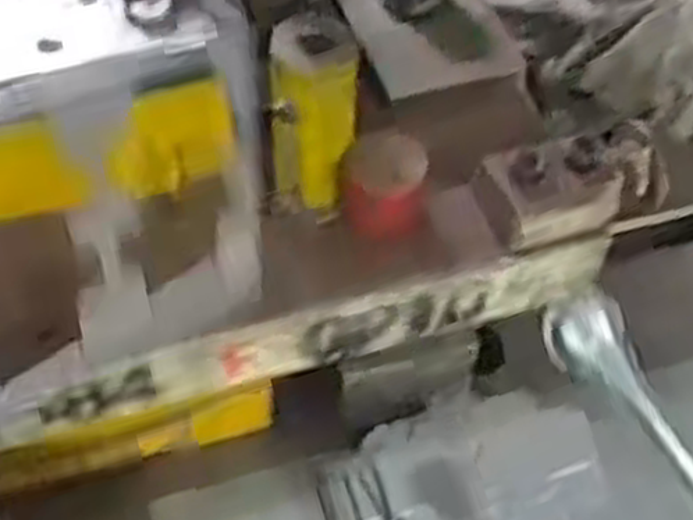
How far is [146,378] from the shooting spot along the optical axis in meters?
0.529

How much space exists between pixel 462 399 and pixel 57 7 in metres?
0.295

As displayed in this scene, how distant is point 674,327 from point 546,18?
23.1 cm

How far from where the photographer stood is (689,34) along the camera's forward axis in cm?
75.7

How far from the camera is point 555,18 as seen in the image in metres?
0.772

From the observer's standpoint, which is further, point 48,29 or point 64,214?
point 48,29

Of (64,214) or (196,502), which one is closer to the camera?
(64,214)

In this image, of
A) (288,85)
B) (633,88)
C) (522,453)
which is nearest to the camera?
(288,85)

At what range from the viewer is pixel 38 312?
0.385m

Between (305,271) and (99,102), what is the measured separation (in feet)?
0.675

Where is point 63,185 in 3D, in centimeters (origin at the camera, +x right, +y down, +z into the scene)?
(-9.6, -2.5, 37.2)

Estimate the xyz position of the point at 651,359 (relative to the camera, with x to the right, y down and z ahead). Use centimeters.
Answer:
(20.6, 6.7, 74.1)

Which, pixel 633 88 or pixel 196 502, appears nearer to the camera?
pixel 196 502

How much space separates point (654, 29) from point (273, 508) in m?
0.424

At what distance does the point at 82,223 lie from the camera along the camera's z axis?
1.266 feet

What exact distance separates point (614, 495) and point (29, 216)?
35.9 cm

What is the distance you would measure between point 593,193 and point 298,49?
16.3 centimetres

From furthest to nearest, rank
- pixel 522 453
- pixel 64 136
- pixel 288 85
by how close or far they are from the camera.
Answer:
pixel 522 453
pixel 288 85
pixel 64 136

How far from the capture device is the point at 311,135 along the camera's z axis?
0.519 m

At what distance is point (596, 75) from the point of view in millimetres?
759

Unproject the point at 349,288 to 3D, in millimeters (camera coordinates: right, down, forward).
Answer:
(2, 15, 560)

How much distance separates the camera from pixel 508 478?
1.870 ft

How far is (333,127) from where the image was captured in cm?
52.0
